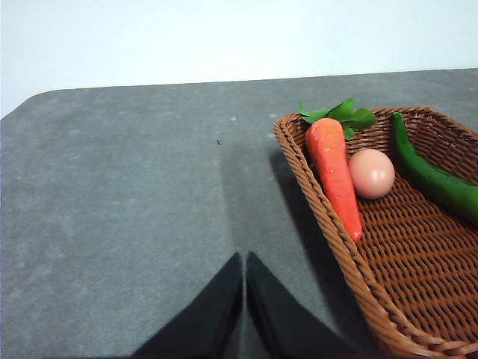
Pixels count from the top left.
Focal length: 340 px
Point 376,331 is 5.8 cm above the work surface.
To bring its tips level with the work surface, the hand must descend 12.3 cm.
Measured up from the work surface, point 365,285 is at 6.5 cm.
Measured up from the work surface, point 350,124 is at 5.4 cm.
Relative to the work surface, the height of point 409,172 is 2.4 cm.
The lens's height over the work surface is 21.4 cm.
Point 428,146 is 3.1 cm above the work surface.
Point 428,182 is 3.1 cm above the work surface.
